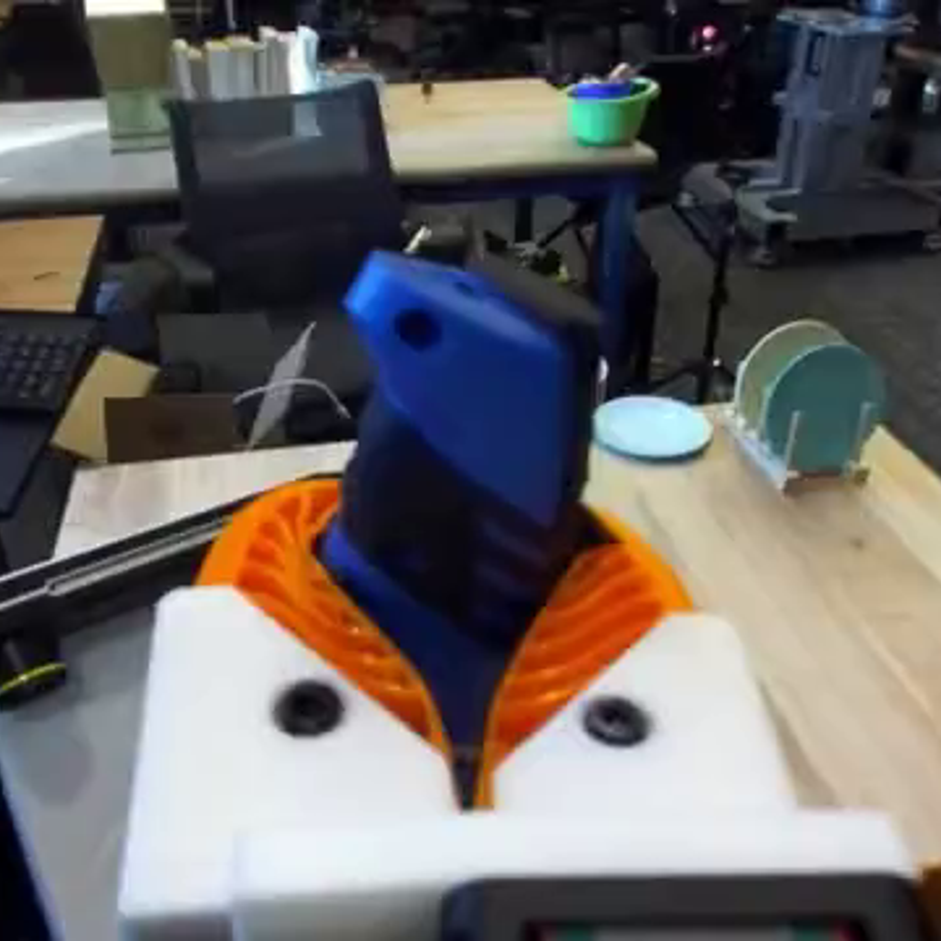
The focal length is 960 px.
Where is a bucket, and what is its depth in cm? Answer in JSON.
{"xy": [607, 118], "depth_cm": 206.9}
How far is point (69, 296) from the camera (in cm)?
150.2
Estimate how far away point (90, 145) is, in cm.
234.6
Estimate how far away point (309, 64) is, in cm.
208.5
